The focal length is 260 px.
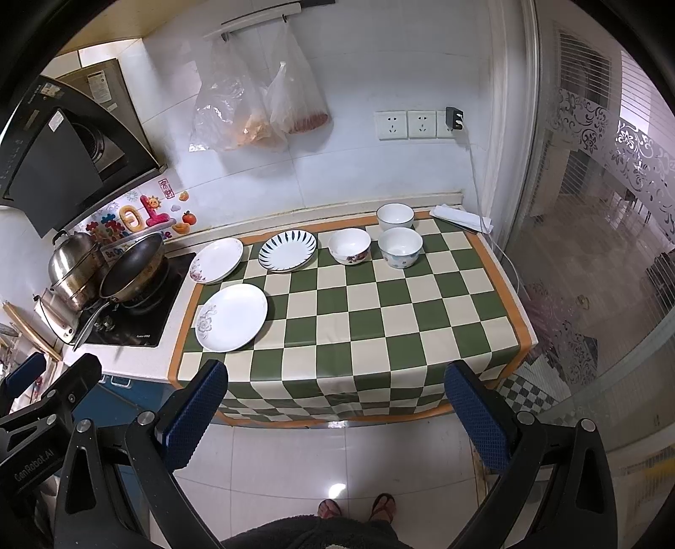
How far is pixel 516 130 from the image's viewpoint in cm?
47.1

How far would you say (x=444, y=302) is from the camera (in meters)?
0.574

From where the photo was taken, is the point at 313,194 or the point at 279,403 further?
the point at 313,194

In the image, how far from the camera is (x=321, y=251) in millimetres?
764

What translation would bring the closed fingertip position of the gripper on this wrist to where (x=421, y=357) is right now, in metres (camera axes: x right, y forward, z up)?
(0.173, 0.368, -0.108)

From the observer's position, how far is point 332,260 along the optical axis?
72.8 centimetres

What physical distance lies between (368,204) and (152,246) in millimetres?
776

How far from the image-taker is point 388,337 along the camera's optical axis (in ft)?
1.778

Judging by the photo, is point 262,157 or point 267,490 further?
point 267,490

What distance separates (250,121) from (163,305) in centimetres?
62.3

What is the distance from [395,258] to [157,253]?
27.78 inches

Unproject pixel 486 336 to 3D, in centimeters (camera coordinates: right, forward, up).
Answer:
(33.0, 49.6, -11.0)

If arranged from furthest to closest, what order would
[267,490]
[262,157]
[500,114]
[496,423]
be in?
[267,490], [262,157], [500,114], [496,423]

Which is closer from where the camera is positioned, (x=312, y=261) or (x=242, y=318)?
(x=242, y=318)

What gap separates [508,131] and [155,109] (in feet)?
3.341

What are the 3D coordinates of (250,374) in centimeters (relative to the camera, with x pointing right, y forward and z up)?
(-18.6, 53.1, -19.3)

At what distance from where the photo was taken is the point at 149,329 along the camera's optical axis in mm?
664

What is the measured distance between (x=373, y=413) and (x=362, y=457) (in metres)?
0.514

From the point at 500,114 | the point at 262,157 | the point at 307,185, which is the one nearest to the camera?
the point at 500,114

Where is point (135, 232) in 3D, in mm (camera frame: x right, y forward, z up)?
(-869, 873, 233)

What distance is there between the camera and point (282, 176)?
30.01 inches

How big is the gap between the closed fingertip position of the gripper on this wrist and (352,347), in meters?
0.424

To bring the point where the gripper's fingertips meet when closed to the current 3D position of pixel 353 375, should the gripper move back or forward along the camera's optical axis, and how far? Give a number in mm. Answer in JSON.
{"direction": "forward", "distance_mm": 371}

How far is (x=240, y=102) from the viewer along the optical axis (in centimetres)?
46.5

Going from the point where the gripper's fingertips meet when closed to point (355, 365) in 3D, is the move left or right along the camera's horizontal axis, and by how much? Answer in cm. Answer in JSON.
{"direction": "right", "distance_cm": 3.8}

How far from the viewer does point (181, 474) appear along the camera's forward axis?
3.237 ft

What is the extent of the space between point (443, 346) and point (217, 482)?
130.8 centimetres
